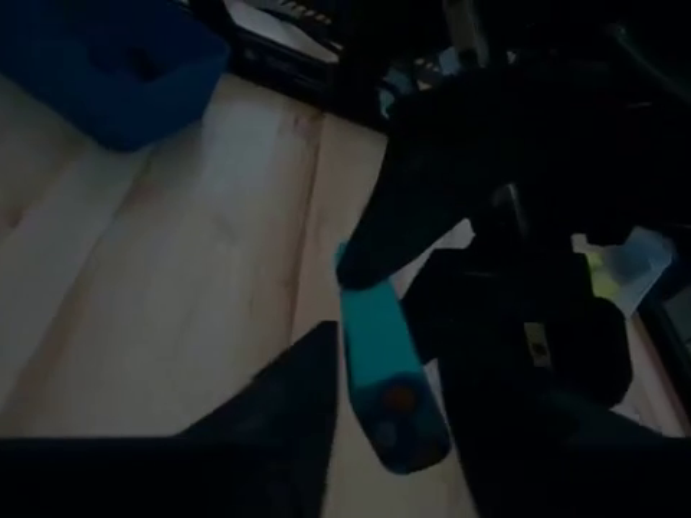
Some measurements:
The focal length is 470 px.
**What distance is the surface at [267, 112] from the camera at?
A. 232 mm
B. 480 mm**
B. 480 mm

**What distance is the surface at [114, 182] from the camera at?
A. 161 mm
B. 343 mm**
B. 343 mm

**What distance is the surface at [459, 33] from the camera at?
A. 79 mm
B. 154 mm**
B. 154 mm

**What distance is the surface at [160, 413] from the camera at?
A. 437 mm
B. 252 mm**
B. 252 mm

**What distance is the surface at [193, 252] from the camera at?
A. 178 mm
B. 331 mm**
B. 331 mm

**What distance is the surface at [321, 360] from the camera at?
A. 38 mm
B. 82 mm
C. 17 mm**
B. 82 mm

